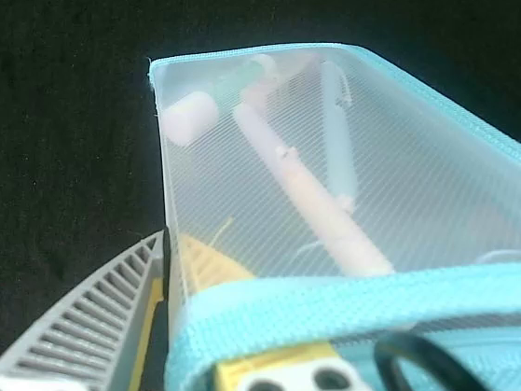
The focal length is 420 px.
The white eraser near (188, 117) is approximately 4 cm in width.
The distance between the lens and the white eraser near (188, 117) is 26 cm.
